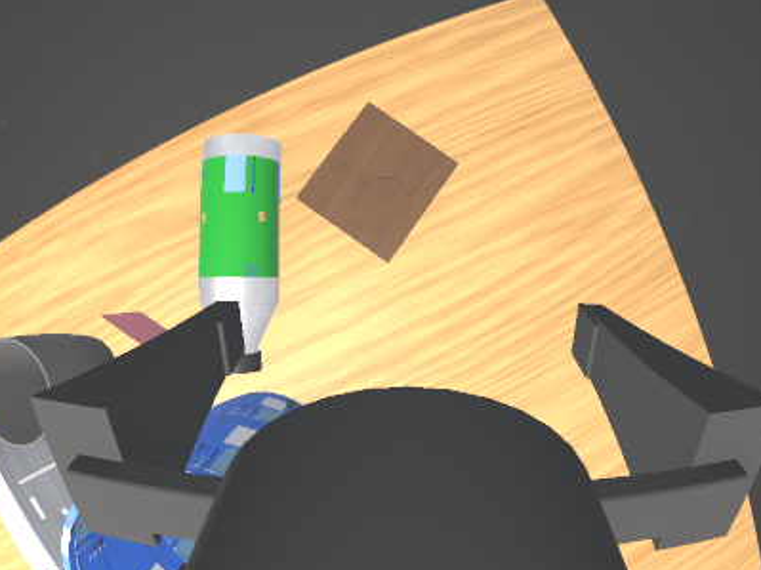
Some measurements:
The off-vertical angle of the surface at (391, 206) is 90 degrees.
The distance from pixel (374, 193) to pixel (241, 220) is 10.5 centimeters.
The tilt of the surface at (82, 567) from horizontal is 90 degrees.
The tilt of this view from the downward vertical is 1 degree.
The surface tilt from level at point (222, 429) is 89 degrees.
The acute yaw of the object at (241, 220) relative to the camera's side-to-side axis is 89 degrees.
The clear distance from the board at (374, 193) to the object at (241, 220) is 1.4 centimeters.
